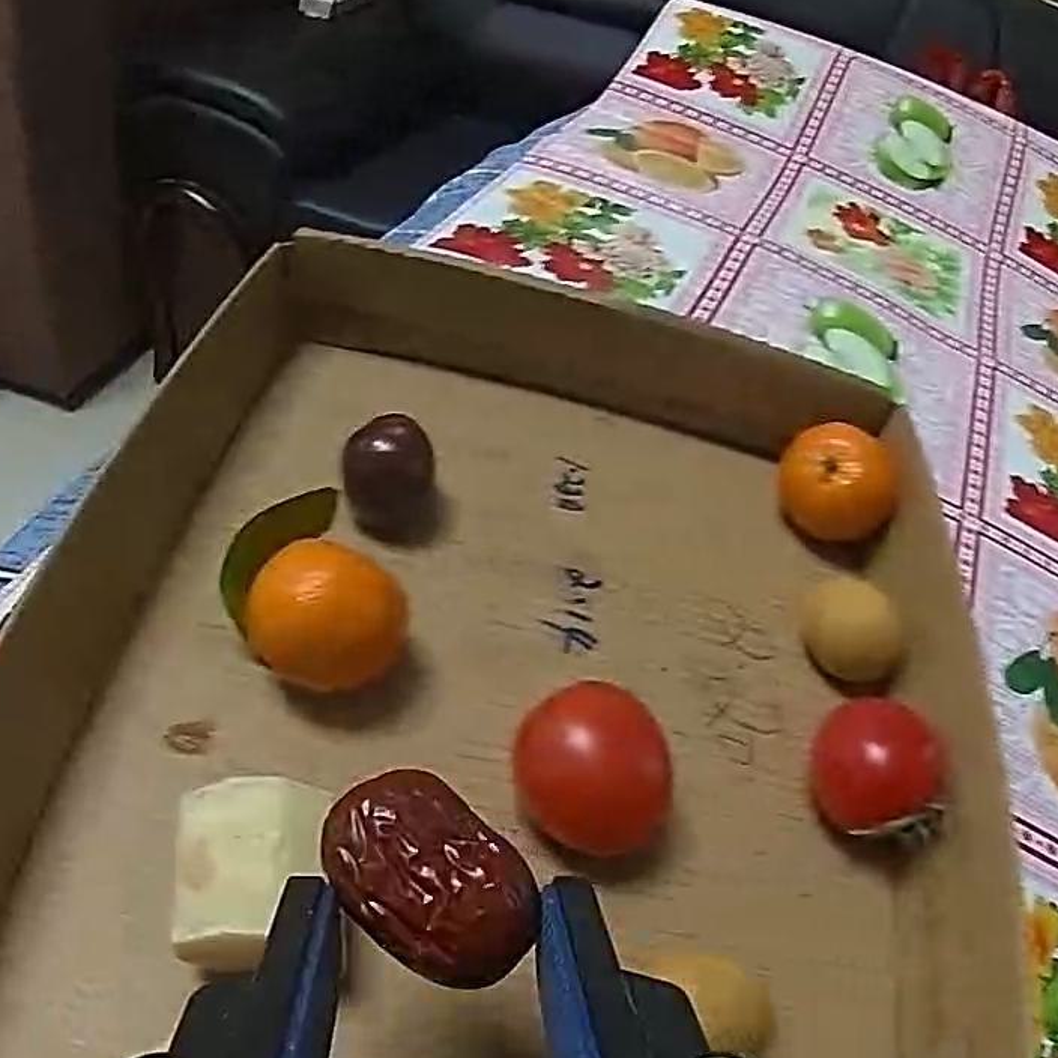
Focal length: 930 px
The direct distance between the leaf at (x=266, y=543) and the pale peeled chunk at (x=235, y=869) works out to 76 mm.
The distance between the lens and the smaller orange is 244 mm.
Measured from the camera, the dark plum-like fruit at (x=388, y=466) is 225 mm away.
The z-distance from the camera to the small yellowish fruit at (x=851, y=628) is 219 mm.
Of the big tomato and the cardboard tray, the more remote from the camera is the cardboard tray.
The dark plum-like fruit at (x=388, y=466) measures 24 mm across.
